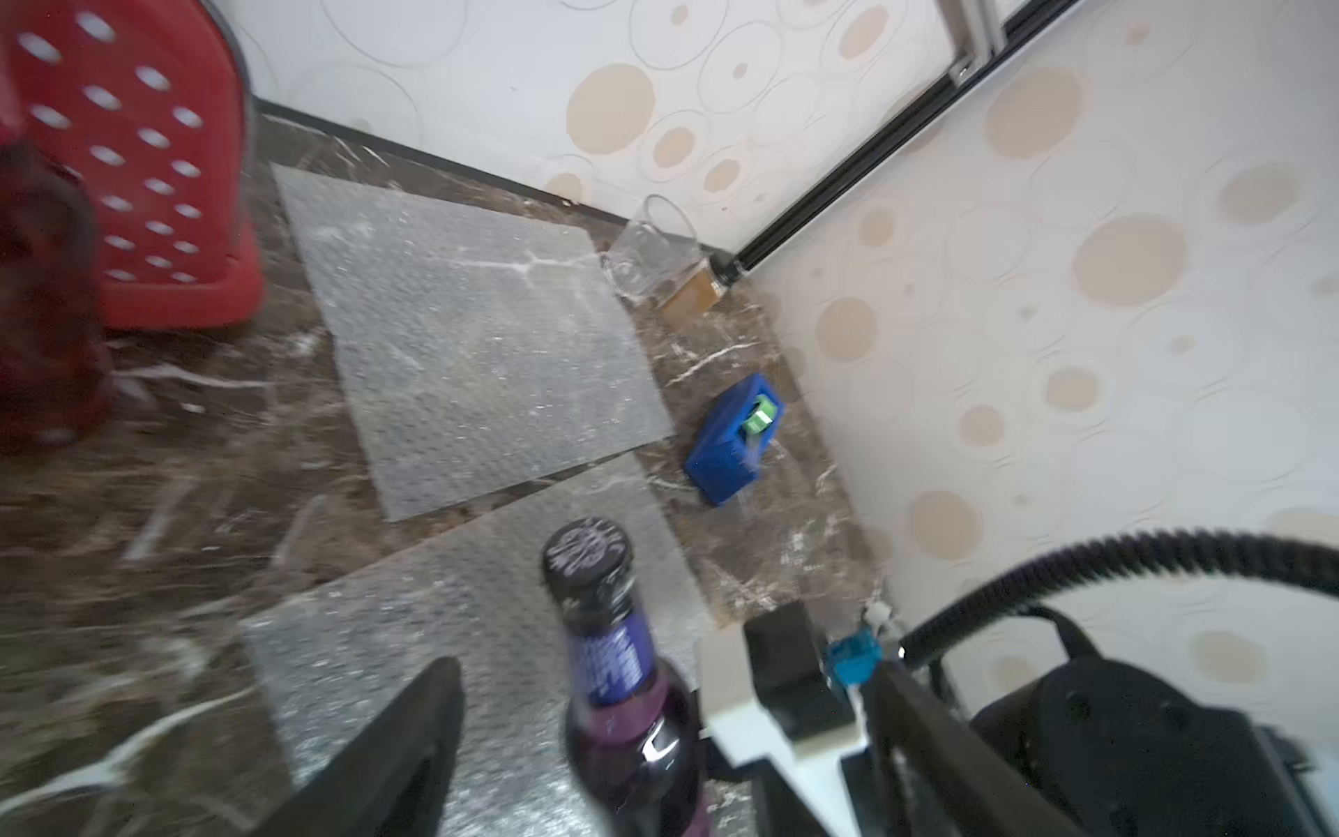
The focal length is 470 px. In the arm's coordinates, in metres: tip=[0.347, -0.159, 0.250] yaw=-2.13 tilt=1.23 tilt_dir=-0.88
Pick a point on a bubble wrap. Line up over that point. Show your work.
Bubble wrap: pixel (495, 370)
Spot straight below the gripper: (353, 747)
Error right in the image ≈ 0.018 m
Error up in the image ≈ 0.248 m
Image right, in the arm's axes = (cos(yaw), sin(yaw)) = (cos(-2.13), sin(-2.13)) = (-0.531, -0.848)
Image up, in the arm's axes = (-sin(yaw), cos(yaw)) = (0.848, -0.531)
Move = error right · image right + error up · image up = 0.018 · (-0.531, -0.848) + 0.248 · (0.848, -0.531) = (0.201, -0.147) m
Target = tip + move = (0.347, -0.159) + (0.201, -0.147) = (0.548, -0.306) m
Distance to move = √(0.201² + (-0.147)²) = 0.249 m
Lined up before the move (within 0.02 m)? 0.249 ≥ 0.02, so no
